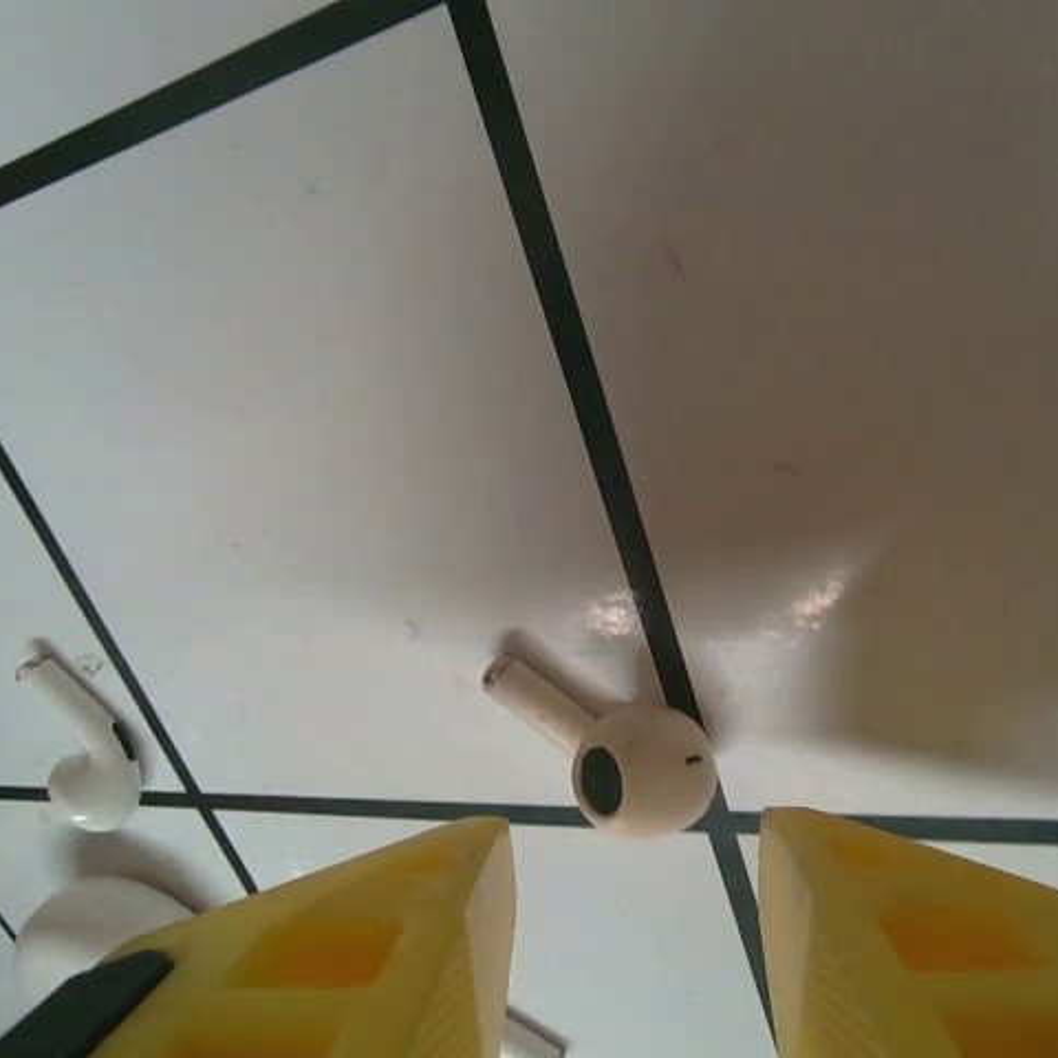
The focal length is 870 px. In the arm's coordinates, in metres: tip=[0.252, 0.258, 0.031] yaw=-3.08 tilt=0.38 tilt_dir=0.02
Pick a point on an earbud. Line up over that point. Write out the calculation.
Earbud: pixel (93, 787)
Where the gripper would land: (655, 816)
Gap right in the image ≈ -0.104 m
Gap up in the image ≈ -0.031 m, after correcting for the viewing angle (in raw pixels, the point is above the landing spot)
Image right, in the arm's axes = (cos(yaw), sin(yaw)) = (cos(-3.08), sin(-3.08)) = (-0.998, -0.062)
Image up, in the arm's axes = (-sin(yaw), cos(yaw)) = (0.062, -0.998)
Move = gap right × image right + gap up × image up = -0.104 × (-0.998, -0.062) + (-0.031) × (0.062, -0.998) = (0.102, 0.037) m
Goal = tip + move = (0.252, 0.258) + (0.102, 0.037) = (0.354, 0.295) m
Length of the move = √(0.102² + 0.037²) = 0.109 m
Lined up before the move (within 0.02 m)? 0.109 ≥ 0.02, so no
